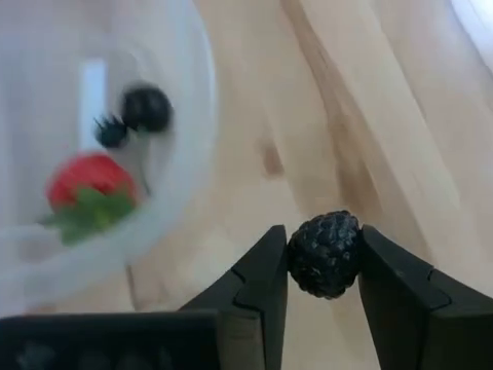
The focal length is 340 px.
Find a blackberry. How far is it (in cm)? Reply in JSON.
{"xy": [324, 253], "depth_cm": 9.7}
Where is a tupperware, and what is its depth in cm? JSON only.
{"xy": [192, 154], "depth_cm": 17.8}
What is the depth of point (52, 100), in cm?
18.0
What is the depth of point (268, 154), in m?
0.182
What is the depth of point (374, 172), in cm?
18.4
